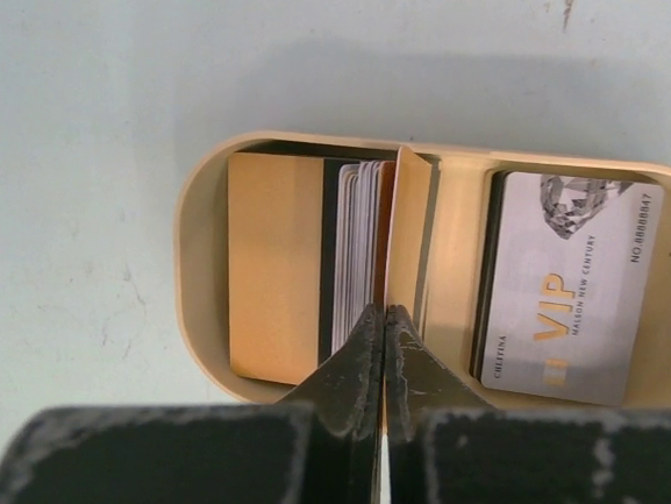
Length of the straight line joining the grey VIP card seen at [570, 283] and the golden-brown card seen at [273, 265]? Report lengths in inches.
approx. 4.2 inches

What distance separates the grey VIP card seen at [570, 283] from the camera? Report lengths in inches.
approx. 6.6 inches

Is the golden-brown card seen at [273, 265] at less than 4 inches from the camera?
no

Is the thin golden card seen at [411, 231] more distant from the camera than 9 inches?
no

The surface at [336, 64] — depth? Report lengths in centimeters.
approx. 20.0 centimeters

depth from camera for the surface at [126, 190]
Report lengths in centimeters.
approx. 24.0 centimeters

